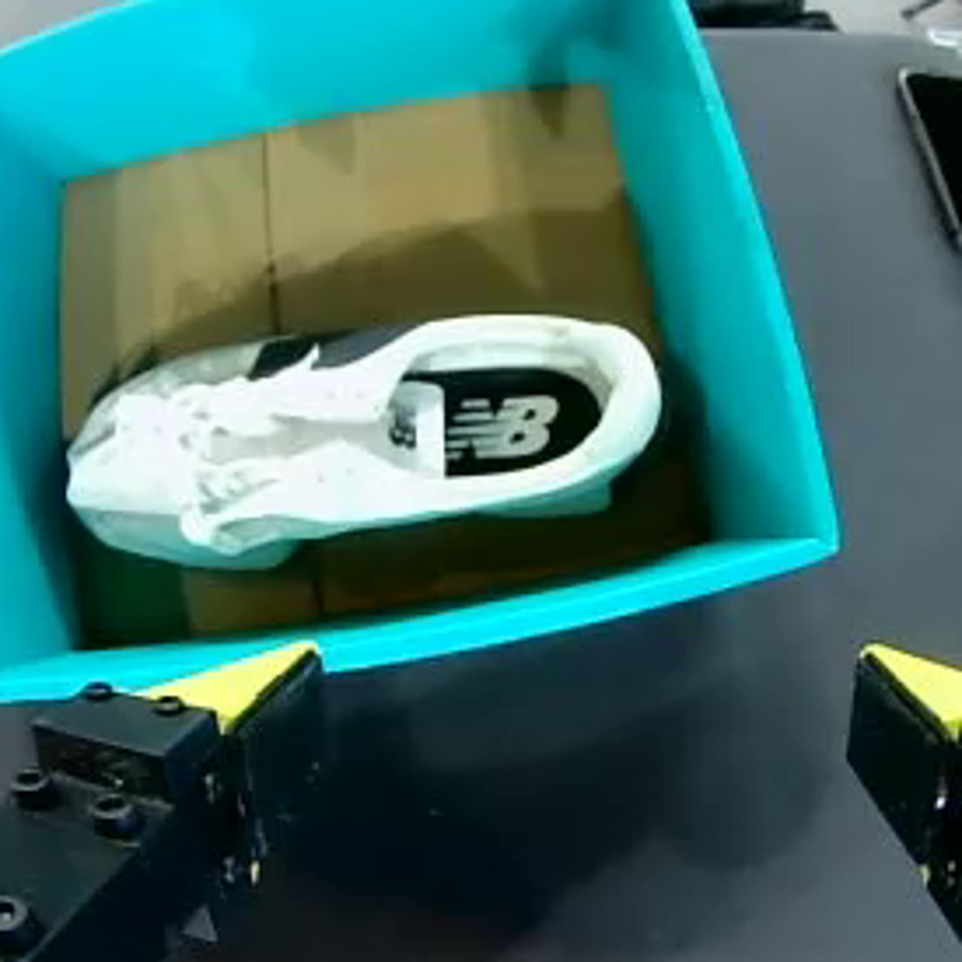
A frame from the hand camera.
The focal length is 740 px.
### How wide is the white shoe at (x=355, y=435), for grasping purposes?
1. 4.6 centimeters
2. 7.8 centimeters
2

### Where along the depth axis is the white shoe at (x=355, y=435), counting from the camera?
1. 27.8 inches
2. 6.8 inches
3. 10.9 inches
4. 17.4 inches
3

